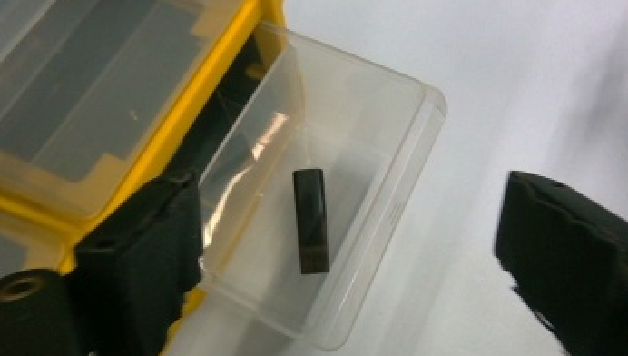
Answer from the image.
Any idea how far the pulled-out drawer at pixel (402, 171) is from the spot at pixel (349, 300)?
My estimate is 5.4 centimeters.
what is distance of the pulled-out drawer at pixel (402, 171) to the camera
Roughly 15.7 centimeters from the viewpoint.
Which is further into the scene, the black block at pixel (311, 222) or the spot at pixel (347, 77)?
The black block at pixel (311, 222).
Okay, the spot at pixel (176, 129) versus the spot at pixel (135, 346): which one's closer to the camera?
The spot at pixel (135, 346) is closer.
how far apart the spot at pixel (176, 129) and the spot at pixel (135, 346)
Looks like 10.2 centimeters.
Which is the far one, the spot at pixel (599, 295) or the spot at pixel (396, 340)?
The spot at pixel (396, 340).
